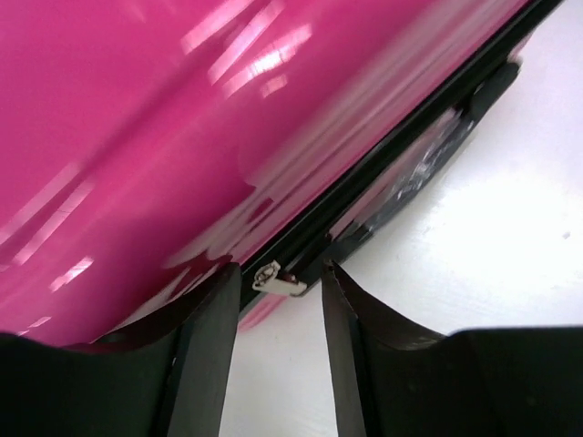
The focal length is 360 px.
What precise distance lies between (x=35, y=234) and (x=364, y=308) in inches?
3.57

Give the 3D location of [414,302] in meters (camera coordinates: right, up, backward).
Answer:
(0.099, -0.070, -0.290)

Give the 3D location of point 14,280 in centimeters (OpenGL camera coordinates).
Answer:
(-7.7, -1.8, -9.8)

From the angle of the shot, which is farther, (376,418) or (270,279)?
(270,279)

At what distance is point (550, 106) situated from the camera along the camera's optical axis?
0.314m

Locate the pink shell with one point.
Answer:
[137, 117]

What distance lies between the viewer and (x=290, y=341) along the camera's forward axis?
30.0 centimetres

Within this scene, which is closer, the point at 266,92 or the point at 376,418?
the point at 376,418

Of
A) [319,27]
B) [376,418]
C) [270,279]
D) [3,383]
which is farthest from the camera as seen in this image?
[270,279]

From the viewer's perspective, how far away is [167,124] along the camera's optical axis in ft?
0.321

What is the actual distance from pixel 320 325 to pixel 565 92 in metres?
0.297

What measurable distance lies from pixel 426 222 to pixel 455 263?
41 mm

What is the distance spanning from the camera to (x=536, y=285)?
27.6 centimetres

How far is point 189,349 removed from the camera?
0.074 meters

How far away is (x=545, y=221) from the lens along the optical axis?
0.949 feet

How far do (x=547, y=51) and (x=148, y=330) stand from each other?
1.335 ft

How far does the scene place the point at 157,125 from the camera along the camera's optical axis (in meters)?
0.098

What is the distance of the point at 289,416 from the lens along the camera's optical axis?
284 millimetres
